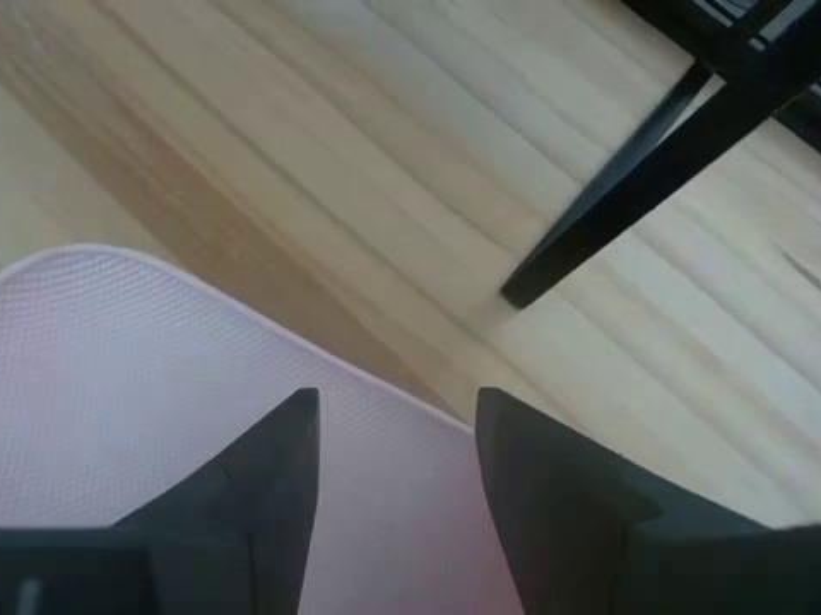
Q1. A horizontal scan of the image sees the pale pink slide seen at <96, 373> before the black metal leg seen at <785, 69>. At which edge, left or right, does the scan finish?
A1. Right

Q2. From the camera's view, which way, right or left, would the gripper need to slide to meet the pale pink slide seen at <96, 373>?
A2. Left

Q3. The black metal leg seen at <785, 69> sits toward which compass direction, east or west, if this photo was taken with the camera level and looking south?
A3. West

